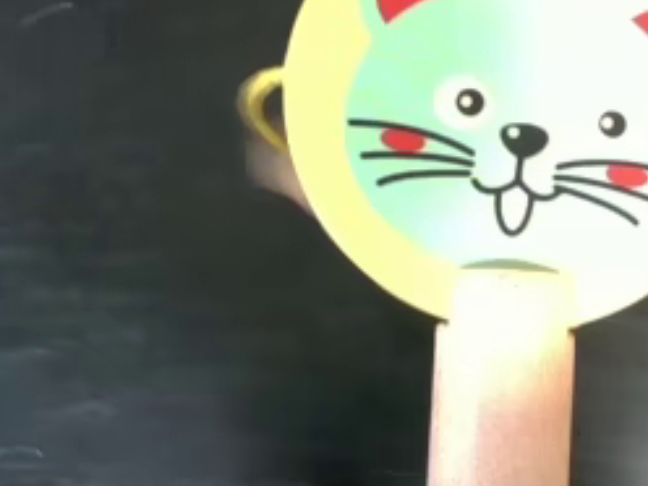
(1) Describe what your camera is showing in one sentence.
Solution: A round yellow toy with a cartoon cat face and a pale, flat handle is seen close up against a dark, streaky background.
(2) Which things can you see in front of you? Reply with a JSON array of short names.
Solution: ["round yellow toy with a cat face", "pale wooden handle", "small yellow loop", "dark surface"]
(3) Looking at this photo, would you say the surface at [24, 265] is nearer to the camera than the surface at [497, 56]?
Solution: No
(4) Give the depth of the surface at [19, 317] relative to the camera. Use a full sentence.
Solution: The surface at [19, 317] sits 15.4 centimeters from the camera.
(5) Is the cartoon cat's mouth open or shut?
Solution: The cat's mouth is drawn open.
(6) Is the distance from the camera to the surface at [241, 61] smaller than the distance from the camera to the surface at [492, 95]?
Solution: No
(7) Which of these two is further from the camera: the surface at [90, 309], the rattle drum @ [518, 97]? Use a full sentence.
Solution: Out of the surface at [90, 309] and the rattle drum @ [518, 97], the one further from the camera is the surface at [90, 309].
